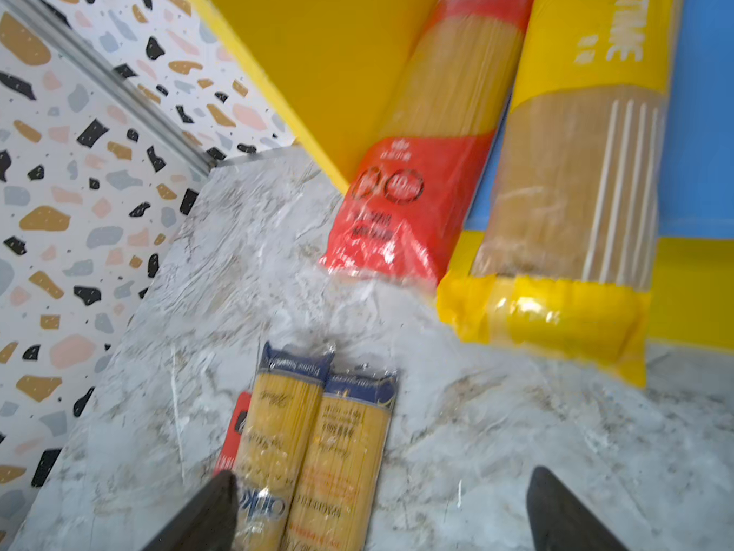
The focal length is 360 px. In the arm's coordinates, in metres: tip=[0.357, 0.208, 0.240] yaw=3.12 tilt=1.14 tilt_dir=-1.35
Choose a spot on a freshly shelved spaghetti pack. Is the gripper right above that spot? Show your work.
Freshly shelved spaghetti pack: at (396, 232)
Where the gripper would land: (526, 527)
Offset right in the picture ≈ -0.007 m
Offset up in the picture ≈ 0.114 m
Picture right, in the arm's axes = (cos(yaw), sin(yaw)) = (cos(3.12), sin(3.12)) = (-1.000, 0.022)
Picture up, in the arm's axes = (-sin(yaw), cos(yaw)) = (-0.022, -1.000)
Move = offset right × picture right + offset up × picture up = -0.007 × (-1.000, 0.022) + 0.114 × (-0.022, -1.000) = (0.004, -0.114) m
Goal = tip + move = (0.357, 0.208) + (0.004, -0.114) = (0.361, 0.094) m
Length of the move = √(0.004² + (-0.114)²) = 0.114 m
Lined up (within 0.02 m)? 0.114 ≥ 0.02, so no
